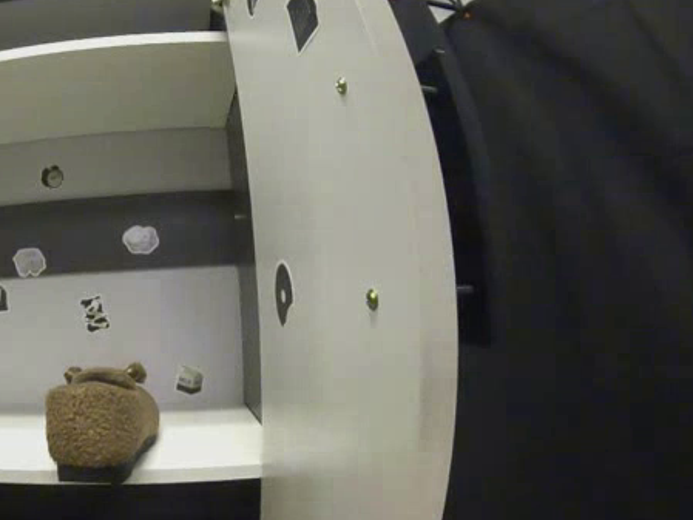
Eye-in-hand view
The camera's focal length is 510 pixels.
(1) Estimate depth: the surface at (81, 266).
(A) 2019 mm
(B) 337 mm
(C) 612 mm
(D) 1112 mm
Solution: (C) 612 mm
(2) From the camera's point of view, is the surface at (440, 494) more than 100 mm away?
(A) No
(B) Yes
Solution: (B) Yes
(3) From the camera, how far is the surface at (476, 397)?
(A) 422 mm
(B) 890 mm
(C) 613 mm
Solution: (B) 890 mm
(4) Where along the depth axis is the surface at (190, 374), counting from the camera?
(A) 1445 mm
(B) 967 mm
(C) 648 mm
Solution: (C) 648 mm
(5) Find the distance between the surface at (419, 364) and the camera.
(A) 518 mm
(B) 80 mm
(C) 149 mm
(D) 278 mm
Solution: (C) 149 mm
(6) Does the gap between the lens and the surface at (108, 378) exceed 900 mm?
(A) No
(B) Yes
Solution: (A) No
